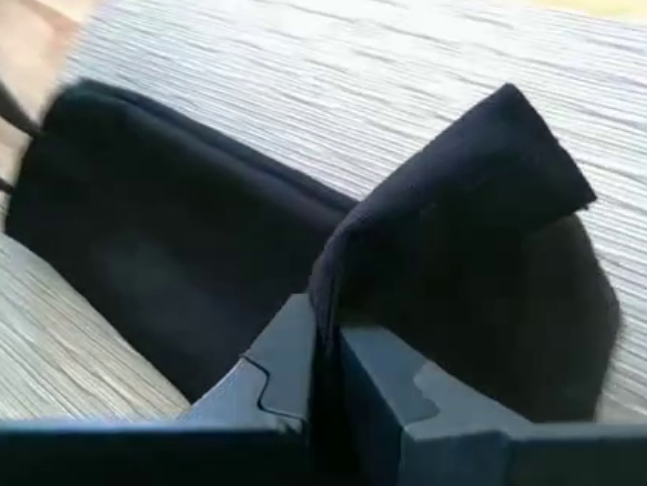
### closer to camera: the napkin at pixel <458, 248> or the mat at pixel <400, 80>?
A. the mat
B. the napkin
B.

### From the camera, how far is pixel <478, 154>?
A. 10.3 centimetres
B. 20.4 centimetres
A.

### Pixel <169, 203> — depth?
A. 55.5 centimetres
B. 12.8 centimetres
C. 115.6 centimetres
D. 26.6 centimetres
D.

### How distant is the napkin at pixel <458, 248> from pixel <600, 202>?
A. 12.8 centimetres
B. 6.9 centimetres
A.

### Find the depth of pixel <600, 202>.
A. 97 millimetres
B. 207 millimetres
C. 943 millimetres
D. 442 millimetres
B.

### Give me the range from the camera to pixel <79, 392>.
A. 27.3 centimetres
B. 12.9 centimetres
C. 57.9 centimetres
A.

